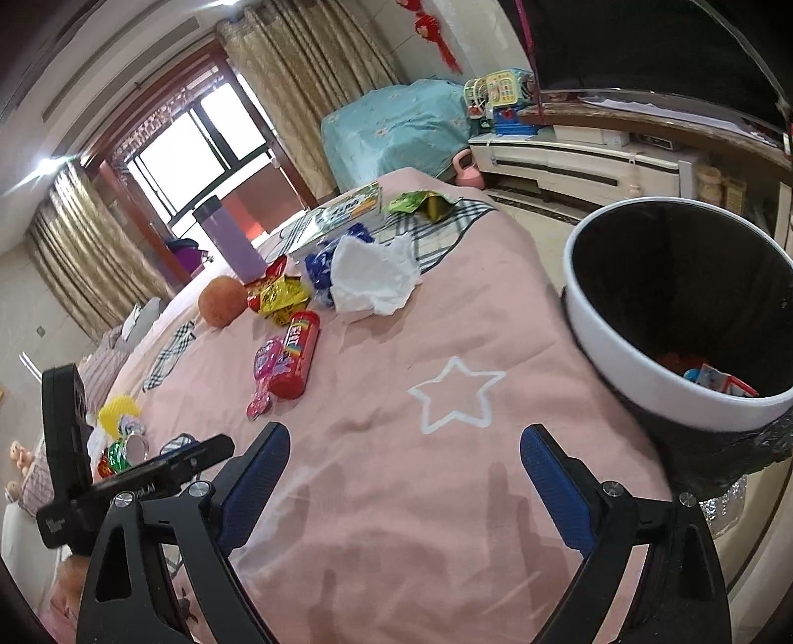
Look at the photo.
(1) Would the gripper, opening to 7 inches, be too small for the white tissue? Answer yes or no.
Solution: No
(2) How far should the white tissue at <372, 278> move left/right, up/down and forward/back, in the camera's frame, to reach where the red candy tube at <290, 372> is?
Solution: 2.6 inches to the left, 3.1 inches down and 0.7 inches back
